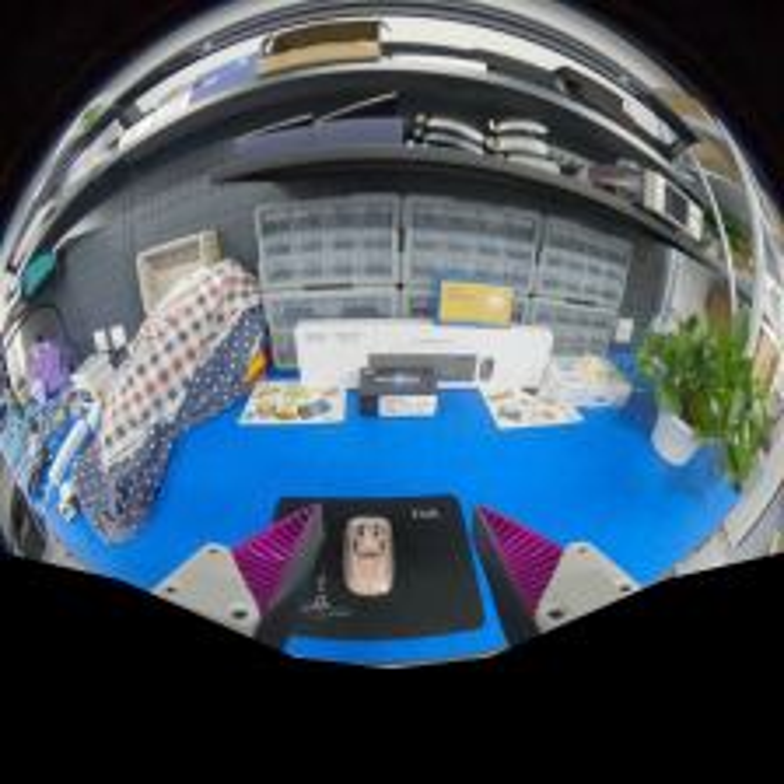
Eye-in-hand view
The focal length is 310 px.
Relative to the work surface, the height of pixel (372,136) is 49.9 cm.
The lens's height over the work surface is 36.7 cm.
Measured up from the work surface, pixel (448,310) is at 17.8 cm.
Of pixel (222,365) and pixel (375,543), pixel (375,543) is lower.
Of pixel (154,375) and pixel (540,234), pixel (154,375) is lower.
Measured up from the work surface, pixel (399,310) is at 15.3 cm.
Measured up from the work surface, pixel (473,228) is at 33.5 cm.
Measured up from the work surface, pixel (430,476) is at 0.0 cm.
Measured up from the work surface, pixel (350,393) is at 0.0 cm.
